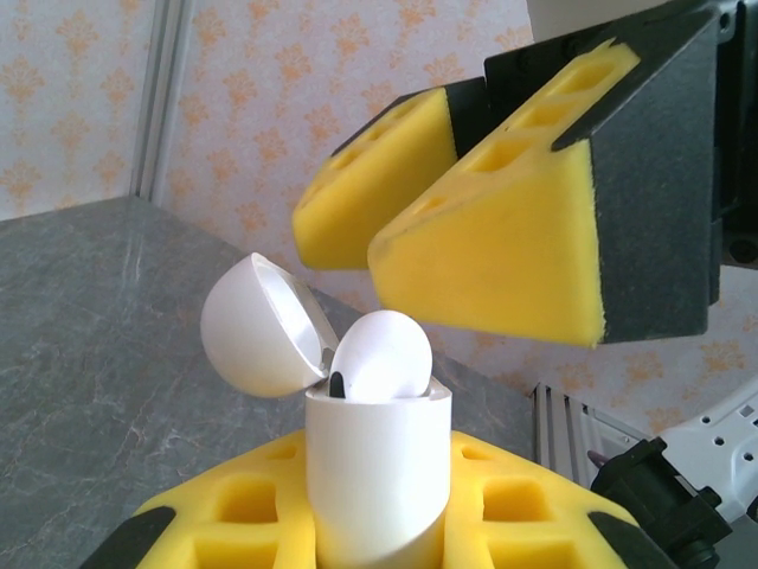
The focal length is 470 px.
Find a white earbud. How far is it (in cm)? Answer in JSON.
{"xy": [381, 353], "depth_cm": 6.6}
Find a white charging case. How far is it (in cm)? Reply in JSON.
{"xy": [379, 473], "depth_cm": 5.8}
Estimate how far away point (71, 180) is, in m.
0.67
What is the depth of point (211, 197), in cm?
78.1
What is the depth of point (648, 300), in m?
0.08
